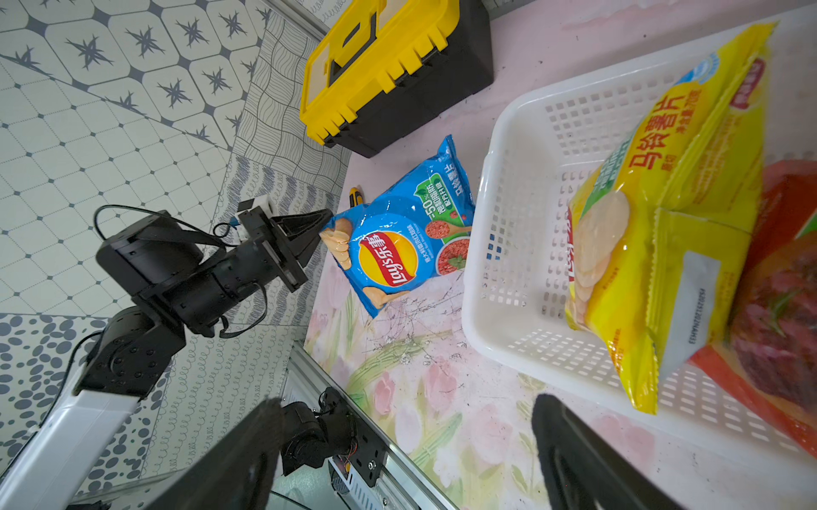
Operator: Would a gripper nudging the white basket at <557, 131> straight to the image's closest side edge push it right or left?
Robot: right
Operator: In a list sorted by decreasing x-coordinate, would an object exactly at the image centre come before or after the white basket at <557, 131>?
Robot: after
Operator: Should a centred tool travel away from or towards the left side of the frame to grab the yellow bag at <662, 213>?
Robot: away from
